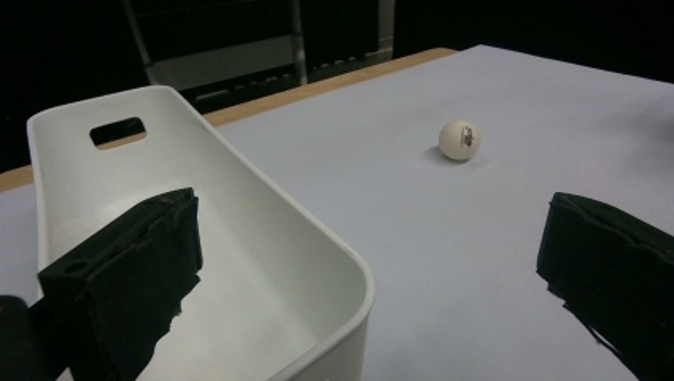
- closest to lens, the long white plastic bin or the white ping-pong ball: The long white plastic bin.
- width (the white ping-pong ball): 4 cm.
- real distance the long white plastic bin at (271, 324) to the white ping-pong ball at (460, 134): 24 cm.
